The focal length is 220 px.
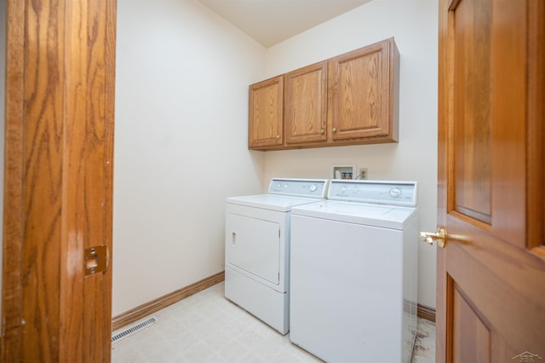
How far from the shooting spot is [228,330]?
5.22ft

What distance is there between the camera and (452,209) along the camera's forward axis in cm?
67

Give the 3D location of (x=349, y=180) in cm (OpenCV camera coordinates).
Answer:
(68, -1, 193)

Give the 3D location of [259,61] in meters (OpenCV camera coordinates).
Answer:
(-0.16, -1.48, 2.70)

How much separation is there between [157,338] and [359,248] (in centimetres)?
148

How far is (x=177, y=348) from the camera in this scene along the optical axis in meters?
1.42

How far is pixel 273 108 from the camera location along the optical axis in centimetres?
230

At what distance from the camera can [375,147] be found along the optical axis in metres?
1.99

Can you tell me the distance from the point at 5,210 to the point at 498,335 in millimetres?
1054

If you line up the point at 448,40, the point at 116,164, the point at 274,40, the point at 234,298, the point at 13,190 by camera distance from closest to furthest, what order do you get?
the point at 13,190 → the point at 448,40 → the point at 116,164 → the point at 234,298 → the point at 274,40

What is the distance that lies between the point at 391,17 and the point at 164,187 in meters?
2.44

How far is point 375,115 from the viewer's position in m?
1.67

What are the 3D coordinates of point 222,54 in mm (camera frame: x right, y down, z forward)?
(-521, -1322, 2283)

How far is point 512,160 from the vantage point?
38 centimetres

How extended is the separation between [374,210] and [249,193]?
1537 millimetres

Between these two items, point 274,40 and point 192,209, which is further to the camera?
point 274,40

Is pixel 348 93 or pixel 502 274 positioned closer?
pixel 502 274

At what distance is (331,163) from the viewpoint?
2.24 m

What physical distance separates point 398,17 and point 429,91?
2.33ft

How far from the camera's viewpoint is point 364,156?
2.05m

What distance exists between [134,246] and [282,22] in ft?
8.35

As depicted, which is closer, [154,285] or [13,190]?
[13,190]

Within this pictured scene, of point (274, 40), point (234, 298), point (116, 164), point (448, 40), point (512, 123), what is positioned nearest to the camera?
point (512, 123)
